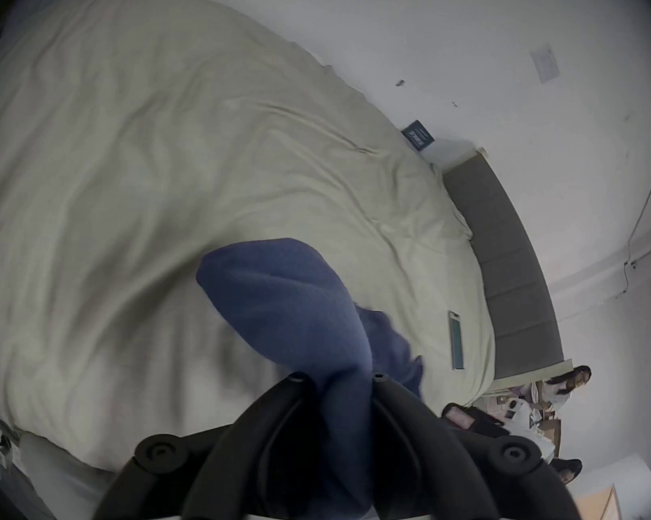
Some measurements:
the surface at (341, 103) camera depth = 0.60 m
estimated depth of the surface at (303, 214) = 0.32 m
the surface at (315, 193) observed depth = 0.35 m
